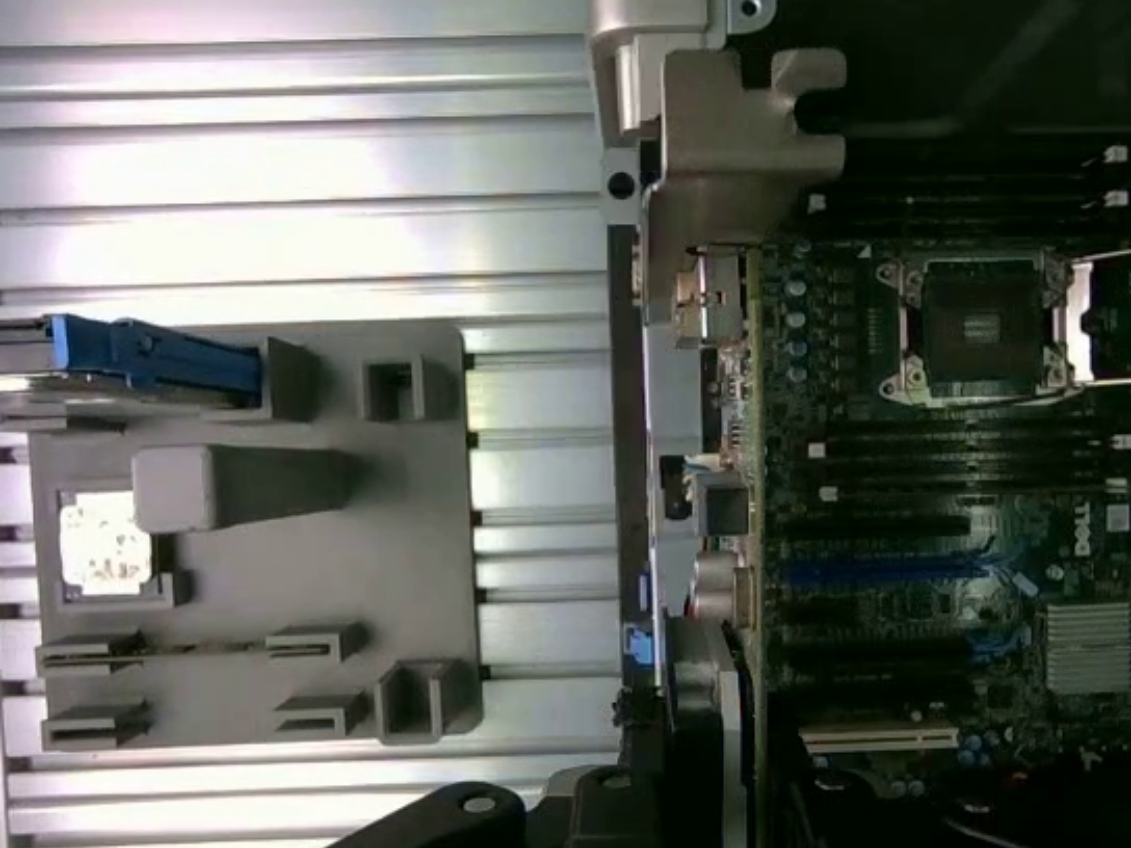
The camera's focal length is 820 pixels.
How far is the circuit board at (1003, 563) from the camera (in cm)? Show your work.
Physical size: about 25.1 cm
Edge pixels: (1003, 252), (1003, 759)
Size in pixels = 759 - 252 = 507 px
Distance = focal length * physical size / size in pixels = 820 * 25.1 / 507 = 40.6 cm
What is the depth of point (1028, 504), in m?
0.401
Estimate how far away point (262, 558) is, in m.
0.410
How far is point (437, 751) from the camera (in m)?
0.422
